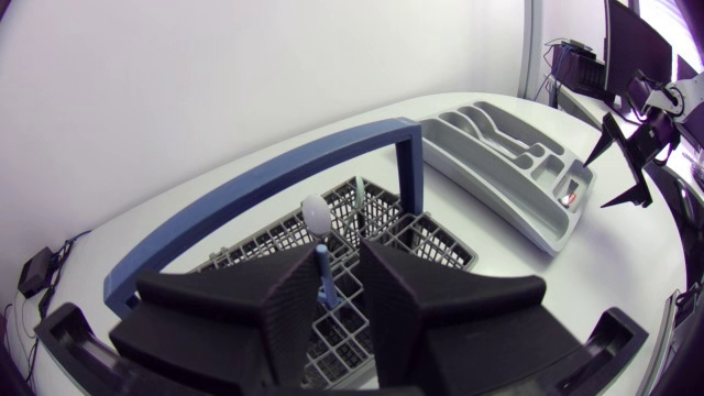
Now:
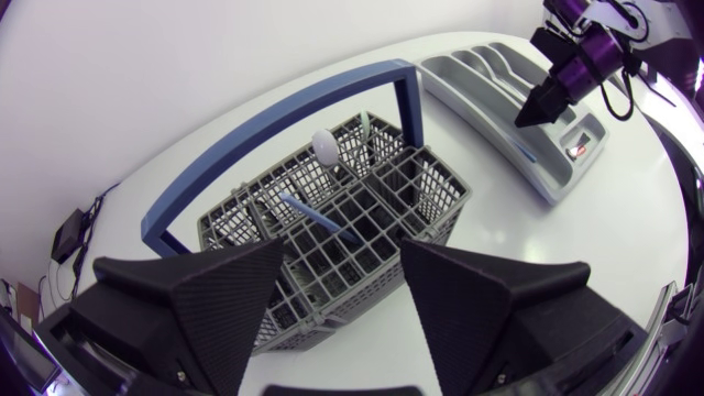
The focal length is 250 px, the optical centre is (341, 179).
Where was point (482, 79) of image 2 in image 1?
[470, 139]
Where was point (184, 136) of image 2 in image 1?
[163, 191]
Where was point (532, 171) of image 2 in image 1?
[530, 225]
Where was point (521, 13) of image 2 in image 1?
[499, 73]
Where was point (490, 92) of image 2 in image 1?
[478, 151]
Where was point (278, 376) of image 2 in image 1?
out of view
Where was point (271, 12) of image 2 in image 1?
[260, 69]
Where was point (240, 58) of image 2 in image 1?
[226, 115]
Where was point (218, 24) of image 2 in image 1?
[207, 75]
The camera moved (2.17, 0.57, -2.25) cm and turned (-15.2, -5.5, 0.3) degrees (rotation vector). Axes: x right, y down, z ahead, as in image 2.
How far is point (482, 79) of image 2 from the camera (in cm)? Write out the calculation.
In image 1: (470, 139)
Lens distortion: too large to triangulate
Depth by eye ≈ 37.3 cm
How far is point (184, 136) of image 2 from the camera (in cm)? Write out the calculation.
In image 1: (163, 191)
Lens distortion: too large to triangulate
Depth by eye ≈ 56.9 cm
